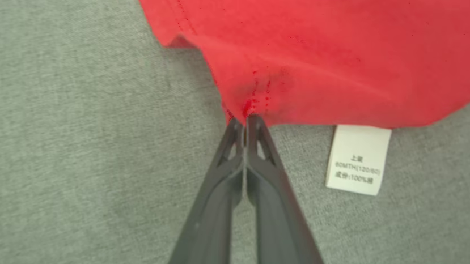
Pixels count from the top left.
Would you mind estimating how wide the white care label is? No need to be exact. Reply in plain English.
My estimate is 1 inch.
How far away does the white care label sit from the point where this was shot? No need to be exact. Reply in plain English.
The depth is 5 inches.
